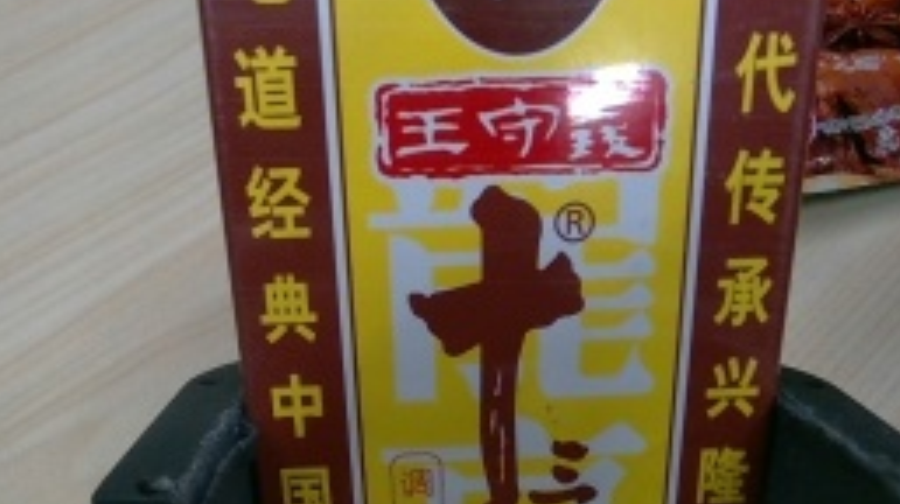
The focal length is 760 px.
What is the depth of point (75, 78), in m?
0.249
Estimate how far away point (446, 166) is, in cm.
7.2
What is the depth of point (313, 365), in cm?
7.8
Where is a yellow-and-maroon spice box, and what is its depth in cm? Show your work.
Pixel: (509, 110)
Opposite edges: (239, 322), (782, 322)
Span in the image = 782 − 239 = 543 px
Actual span ≈ 5.5 cm
Distance from the camera = focal length × actual span ÷ span in the image = 760 × 5.5 ÷ 543 = 7.7 cm
